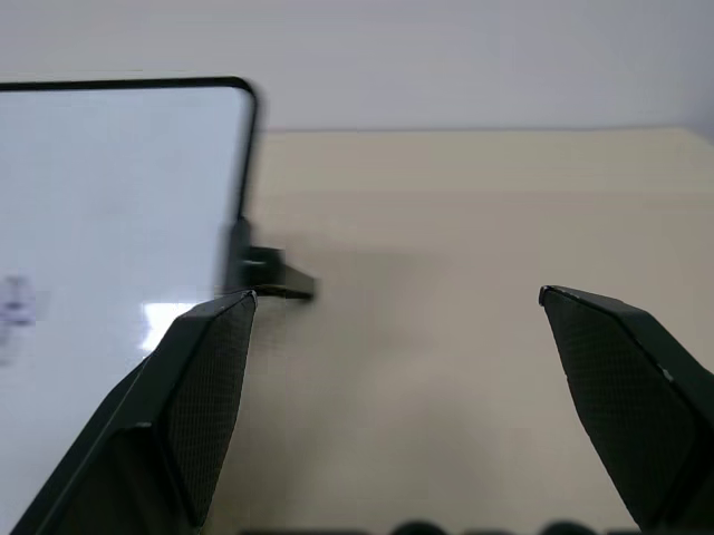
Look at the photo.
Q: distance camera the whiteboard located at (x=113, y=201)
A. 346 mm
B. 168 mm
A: B. 168 mm
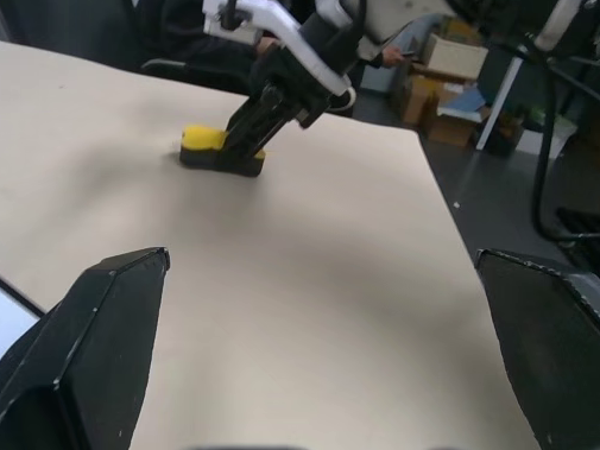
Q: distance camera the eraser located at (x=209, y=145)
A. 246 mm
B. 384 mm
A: B. 384 mm
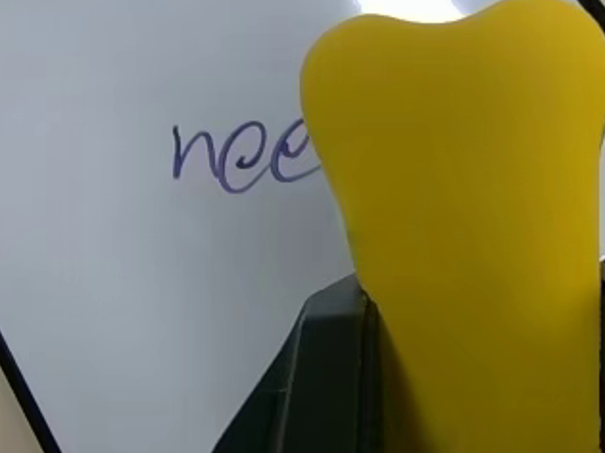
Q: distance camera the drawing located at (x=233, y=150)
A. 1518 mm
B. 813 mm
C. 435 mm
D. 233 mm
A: D. 233 mm
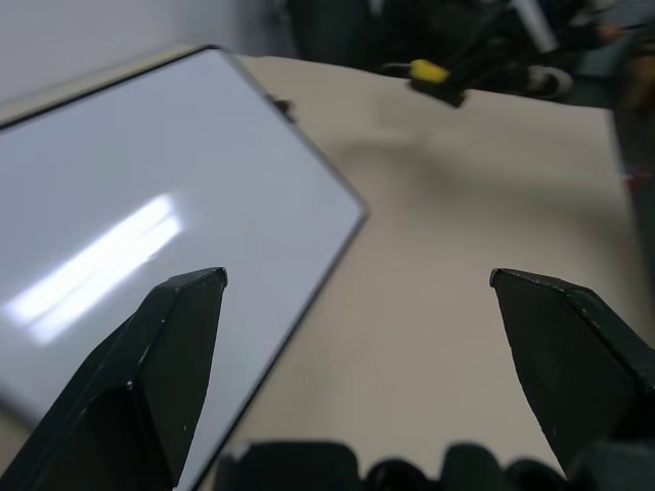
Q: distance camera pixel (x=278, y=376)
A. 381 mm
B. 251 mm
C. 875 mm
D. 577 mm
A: B. 251 mm
